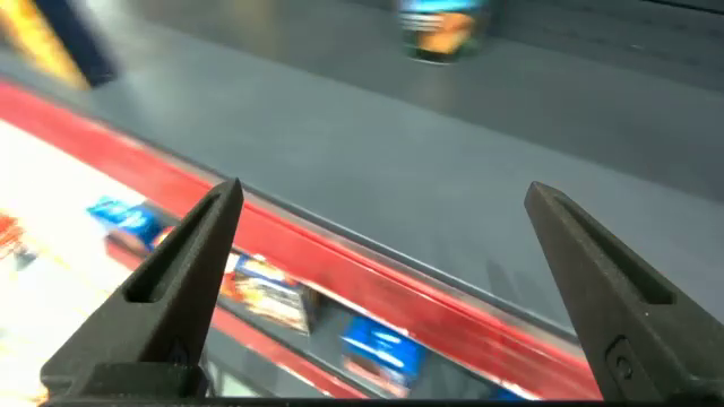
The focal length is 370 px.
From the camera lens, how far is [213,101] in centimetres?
33.1

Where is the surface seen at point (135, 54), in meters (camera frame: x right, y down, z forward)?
(-0.233, -0.153, 0.374)

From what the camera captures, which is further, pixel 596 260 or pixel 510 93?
pixel 510 93

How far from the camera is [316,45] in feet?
1.25

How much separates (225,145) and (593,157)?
0.976 feet

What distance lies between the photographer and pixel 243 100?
331 millimetres

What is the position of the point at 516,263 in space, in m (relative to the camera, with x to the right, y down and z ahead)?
(0.100, 0.039, 0.239)

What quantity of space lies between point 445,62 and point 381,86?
0.07m

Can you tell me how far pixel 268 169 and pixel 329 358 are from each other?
0.38 m

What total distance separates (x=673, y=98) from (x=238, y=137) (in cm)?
39.3

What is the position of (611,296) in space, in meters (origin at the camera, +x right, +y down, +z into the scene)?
(0.055, 0.021, 0.081)

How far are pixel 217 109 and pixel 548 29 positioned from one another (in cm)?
35.3

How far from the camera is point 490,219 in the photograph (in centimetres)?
26.0

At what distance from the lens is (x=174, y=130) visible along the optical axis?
30.9cm

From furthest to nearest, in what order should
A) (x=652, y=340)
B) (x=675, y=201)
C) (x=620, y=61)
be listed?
(x=620, y=61) > (x=675, y=201) > (x=652, y=340)

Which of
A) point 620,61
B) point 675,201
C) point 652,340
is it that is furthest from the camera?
point 620,61

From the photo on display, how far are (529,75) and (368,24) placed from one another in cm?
17.9

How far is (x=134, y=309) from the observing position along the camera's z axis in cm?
7.3

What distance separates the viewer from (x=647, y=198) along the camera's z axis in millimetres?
274

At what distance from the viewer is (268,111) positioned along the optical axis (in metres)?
0.32

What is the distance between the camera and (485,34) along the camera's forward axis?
39.2cm

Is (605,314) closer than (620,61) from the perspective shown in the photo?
Yes
